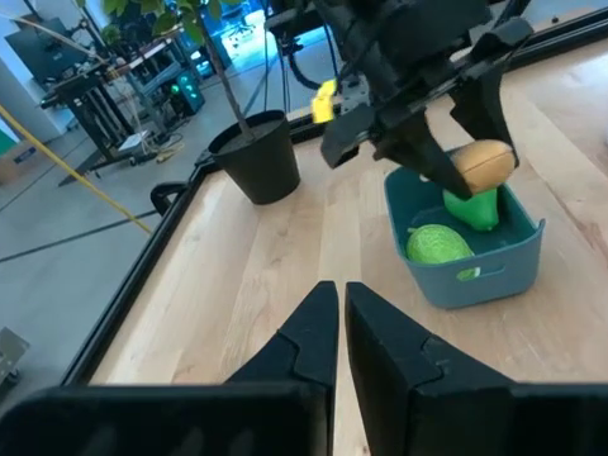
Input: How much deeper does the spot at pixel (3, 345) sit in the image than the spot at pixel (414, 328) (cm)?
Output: 190 centimetres
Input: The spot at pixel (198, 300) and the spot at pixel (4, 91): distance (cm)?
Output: 569 centimetres
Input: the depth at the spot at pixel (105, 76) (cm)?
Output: 405 centimetres
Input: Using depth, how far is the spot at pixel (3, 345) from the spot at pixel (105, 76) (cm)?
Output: 297 centimetres
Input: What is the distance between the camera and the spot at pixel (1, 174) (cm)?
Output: 521 centimetres
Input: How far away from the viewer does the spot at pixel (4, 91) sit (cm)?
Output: 475 centimetres
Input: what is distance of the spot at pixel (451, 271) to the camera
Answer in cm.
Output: 29 centimetres
